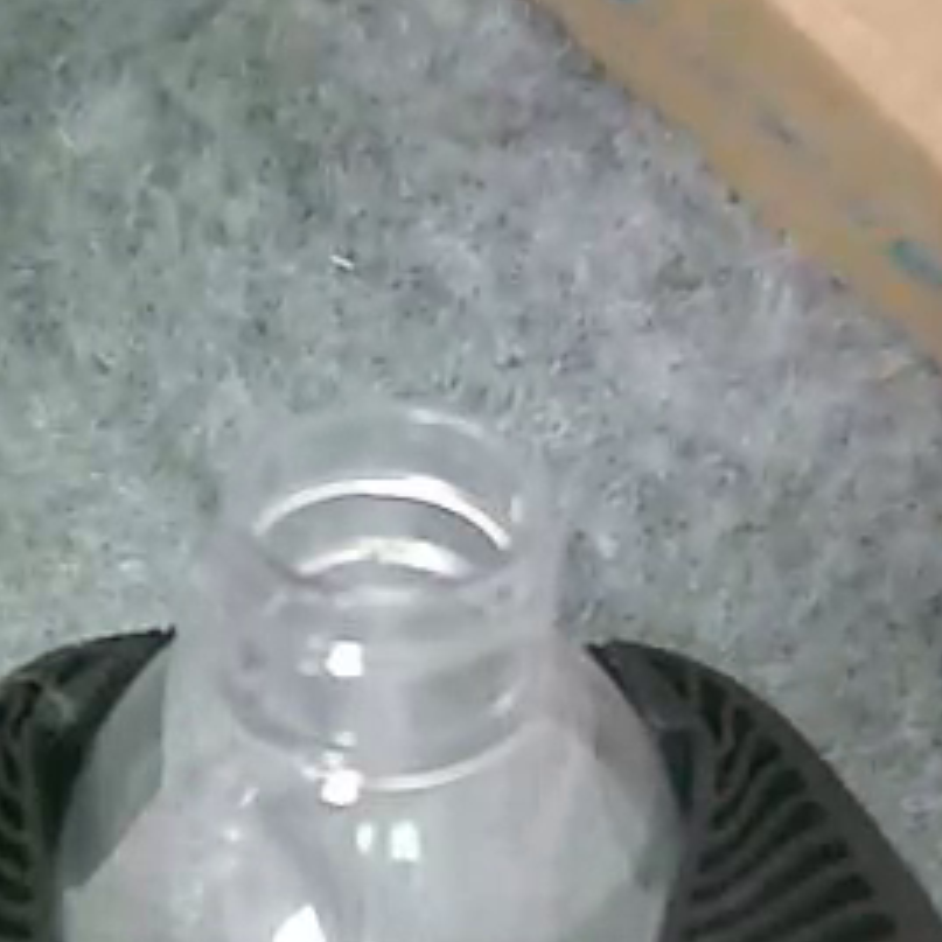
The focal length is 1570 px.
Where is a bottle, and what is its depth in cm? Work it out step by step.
Pixel: (369, 842)
Endpoints: (64, 836), (674, 836)
Apparent span = 674 − 64 = 610 px
True span ≈ 4.2 cm
Distance from the camera = focal length × true span / apparent span = 1570 × 4.2 / 610 = 10.8 cm
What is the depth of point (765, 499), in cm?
20.8
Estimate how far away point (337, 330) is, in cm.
19.5
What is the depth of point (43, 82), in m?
0.185
